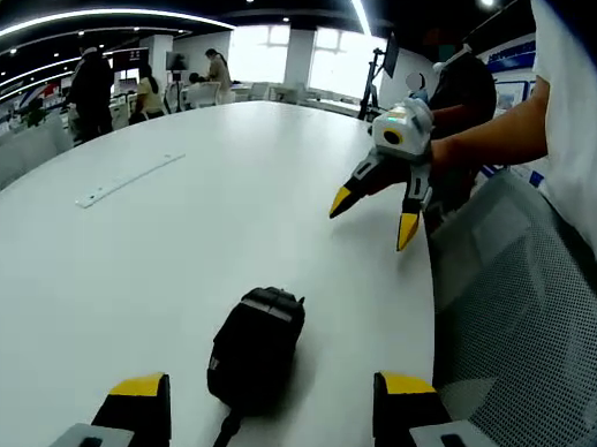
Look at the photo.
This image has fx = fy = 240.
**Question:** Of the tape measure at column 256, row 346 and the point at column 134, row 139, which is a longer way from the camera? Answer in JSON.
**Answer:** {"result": "point at column 134, row 139"}

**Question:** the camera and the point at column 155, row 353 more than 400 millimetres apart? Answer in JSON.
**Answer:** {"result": false}

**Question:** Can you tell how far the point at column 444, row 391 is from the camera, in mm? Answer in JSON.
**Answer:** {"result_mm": 180}

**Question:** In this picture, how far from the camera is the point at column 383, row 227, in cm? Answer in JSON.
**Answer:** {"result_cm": 40.7}

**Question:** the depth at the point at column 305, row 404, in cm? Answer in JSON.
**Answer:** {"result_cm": 15.6}

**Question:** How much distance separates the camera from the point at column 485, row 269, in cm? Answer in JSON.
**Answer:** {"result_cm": 24.6}

